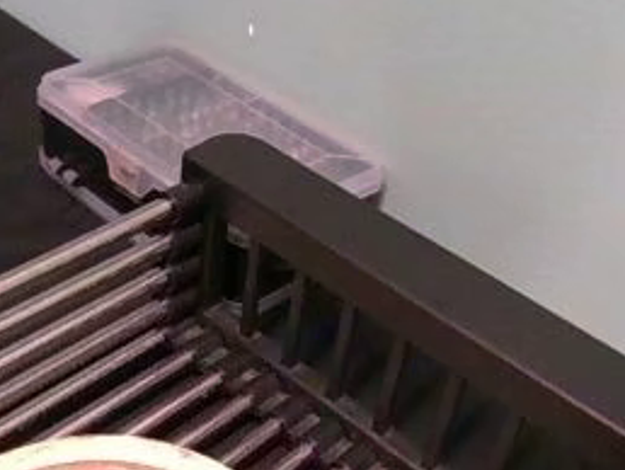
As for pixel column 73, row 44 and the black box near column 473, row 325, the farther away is pixel column 73, row 44.
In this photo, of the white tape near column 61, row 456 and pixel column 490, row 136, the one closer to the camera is the white tape near column 61, row 456.
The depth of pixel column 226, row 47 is 492 millimetres.
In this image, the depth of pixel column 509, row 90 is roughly 378 millimetres.
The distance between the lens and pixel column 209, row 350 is 375 millimetres.
